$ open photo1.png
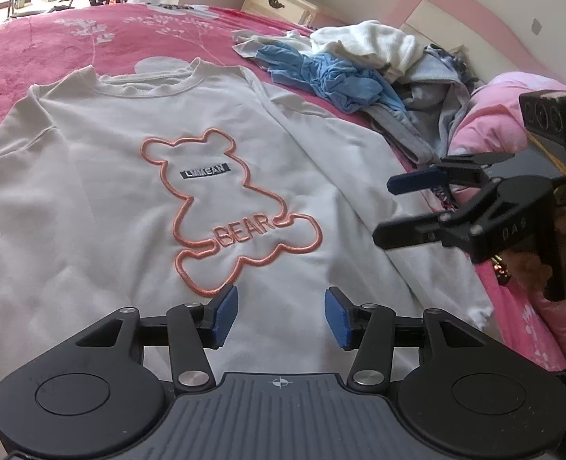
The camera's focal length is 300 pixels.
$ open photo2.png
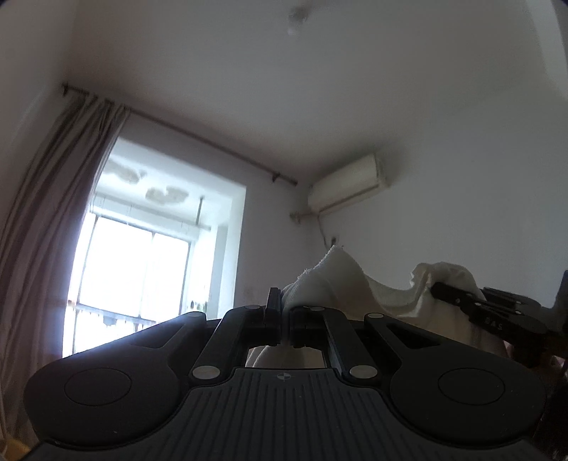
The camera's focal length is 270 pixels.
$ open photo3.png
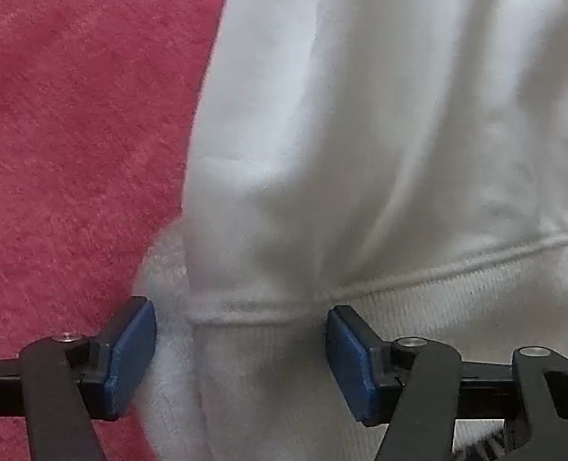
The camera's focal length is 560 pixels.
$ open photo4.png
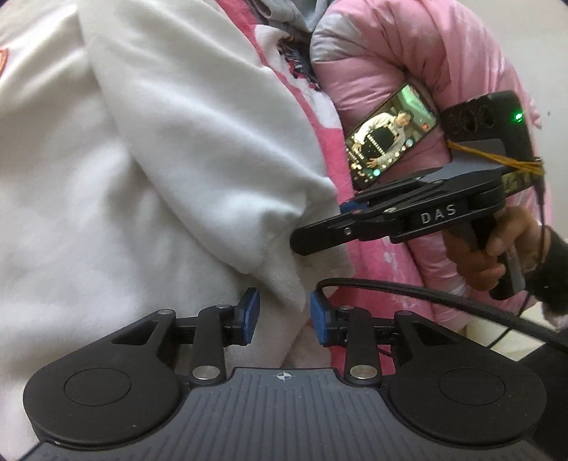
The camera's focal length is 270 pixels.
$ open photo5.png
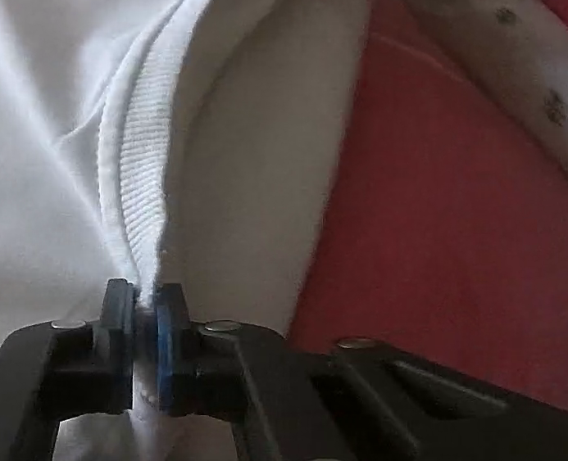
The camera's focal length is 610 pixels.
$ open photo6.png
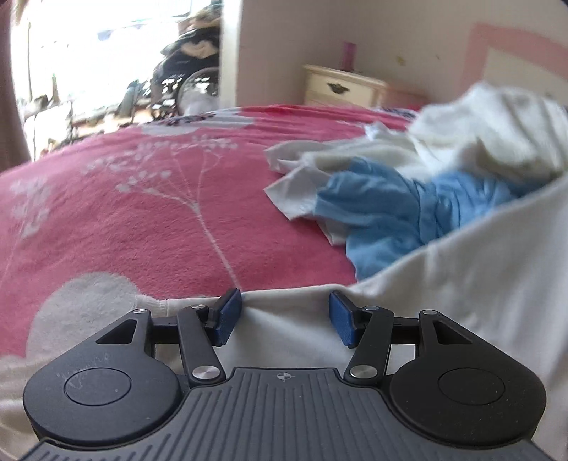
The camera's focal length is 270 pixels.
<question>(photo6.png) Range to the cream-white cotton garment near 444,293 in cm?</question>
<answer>That's 14.9 centimeters.</answer>
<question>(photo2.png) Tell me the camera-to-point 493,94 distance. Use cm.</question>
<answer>Maybe 144.7 centimeters.</answer>
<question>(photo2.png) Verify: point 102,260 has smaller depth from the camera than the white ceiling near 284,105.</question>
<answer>no</answer>
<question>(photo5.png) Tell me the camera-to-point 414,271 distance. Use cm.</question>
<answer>20.6 centimeters or so.</answer>
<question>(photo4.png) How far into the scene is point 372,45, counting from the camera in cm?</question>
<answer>About 27.7 centimeters.</answer>
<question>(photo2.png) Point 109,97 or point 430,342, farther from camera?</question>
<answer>Point 109,97 is farther.</answer>
